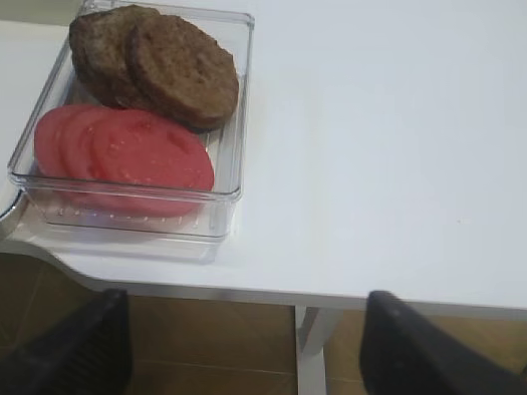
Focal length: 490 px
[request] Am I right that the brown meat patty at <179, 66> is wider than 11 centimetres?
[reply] No.
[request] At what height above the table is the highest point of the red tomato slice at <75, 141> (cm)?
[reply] 4.7
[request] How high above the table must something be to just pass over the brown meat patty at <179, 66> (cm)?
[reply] 6.4
